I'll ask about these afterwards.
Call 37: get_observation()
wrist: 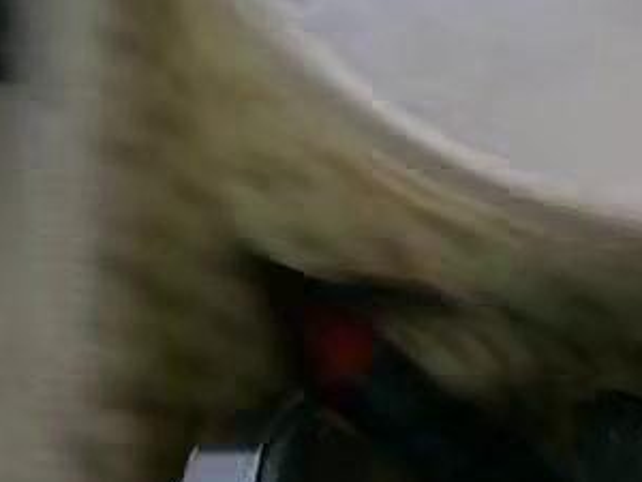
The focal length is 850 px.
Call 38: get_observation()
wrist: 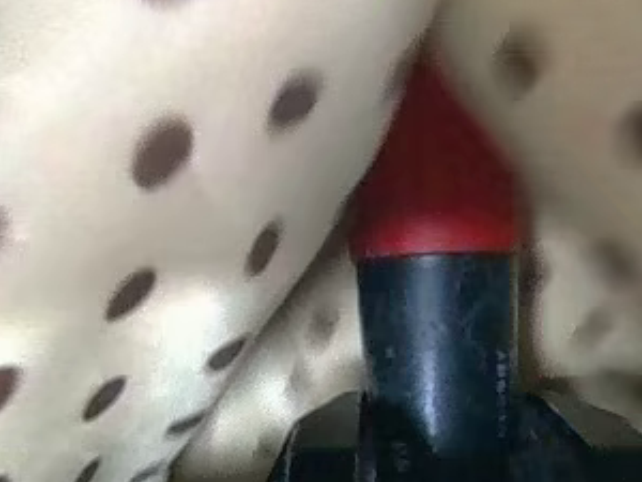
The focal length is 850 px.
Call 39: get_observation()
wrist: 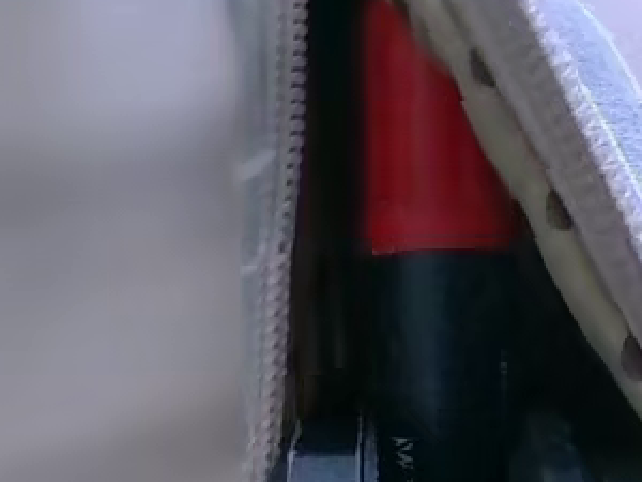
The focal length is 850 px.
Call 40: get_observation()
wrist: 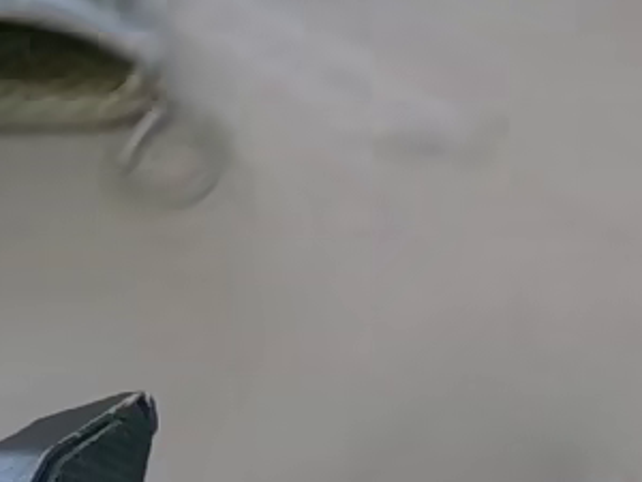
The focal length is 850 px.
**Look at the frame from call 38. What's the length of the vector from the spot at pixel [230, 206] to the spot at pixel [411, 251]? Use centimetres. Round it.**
The spot at pixel [230, 206] and the spot at pixel [411, 251] sit about 2 cm from each other.

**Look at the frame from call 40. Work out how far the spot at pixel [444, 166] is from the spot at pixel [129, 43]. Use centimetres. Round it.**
The real-world distance between the spot at pixel [444, 166] and the spot at pixel [129, 43] is approximately 14 cm.

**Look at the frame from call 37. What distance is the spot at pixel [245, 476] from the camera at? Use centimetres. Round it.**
In camera coordinates, the spot at pixel [245, 476] has a depth of 7 cm.

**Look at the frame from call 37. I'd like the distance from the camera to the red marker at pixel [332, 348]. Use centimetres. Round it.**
From the lens, the red marker at pixel [332, 348] is about 10 cm away.

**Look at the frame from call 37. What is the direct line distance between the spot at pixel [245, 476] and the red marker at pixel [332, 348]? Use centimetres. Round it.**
The distance of the spot at pixel [245, 476] from the red marker at pixel [332, 348] is about 3 cm.

